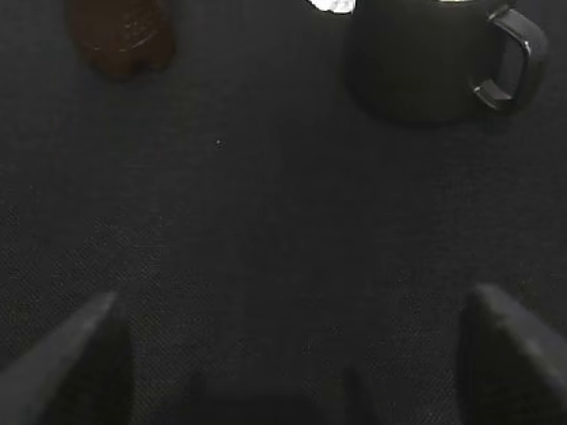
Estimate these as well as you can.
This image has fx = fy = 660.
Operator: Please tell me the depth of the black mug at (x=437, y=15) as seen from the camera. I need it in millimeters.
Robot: 333 mm.
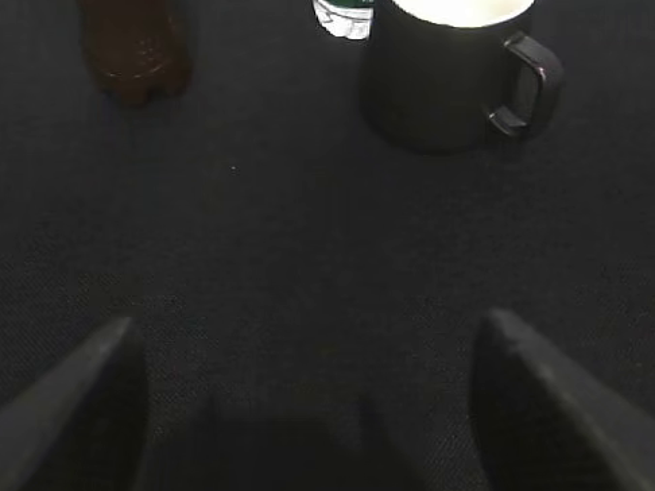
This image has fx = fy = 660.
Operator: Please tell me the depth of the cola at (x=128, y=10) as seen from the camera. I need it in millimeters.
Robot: 346 mm.
